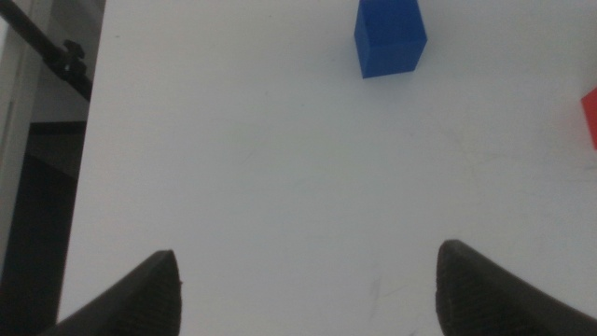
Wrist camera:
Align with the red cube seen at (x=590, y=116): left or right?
right

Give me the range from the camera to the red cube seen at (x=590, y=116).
37.7cm

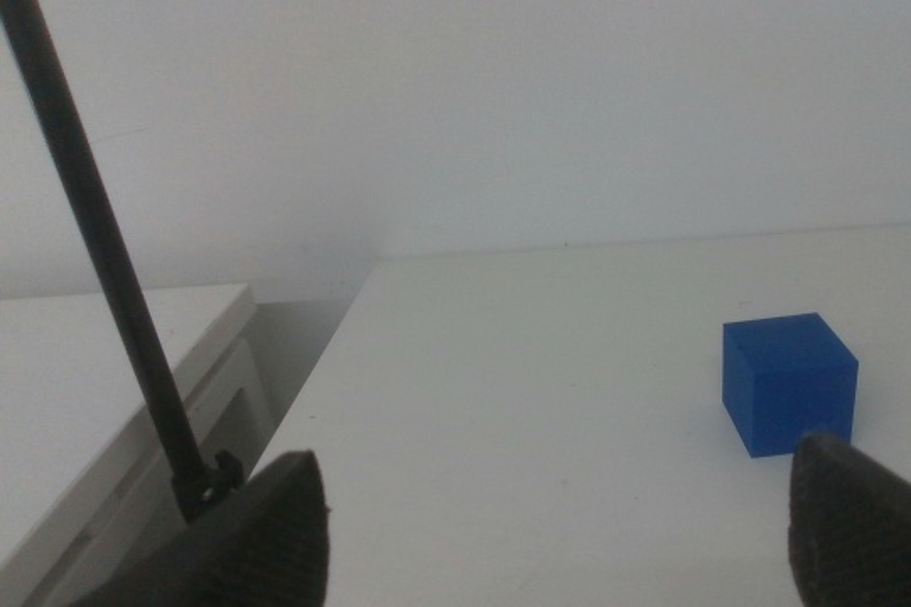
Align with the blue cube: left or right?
right

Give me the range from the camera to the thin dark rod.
43.0cm

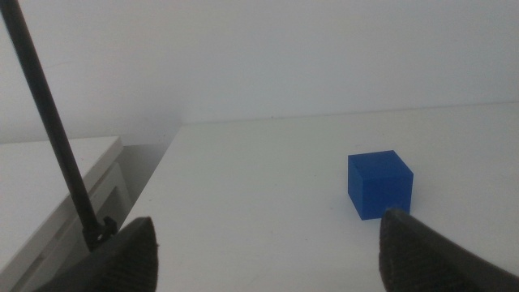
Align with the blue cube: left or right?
right

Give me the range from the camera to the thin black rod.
43.1cm

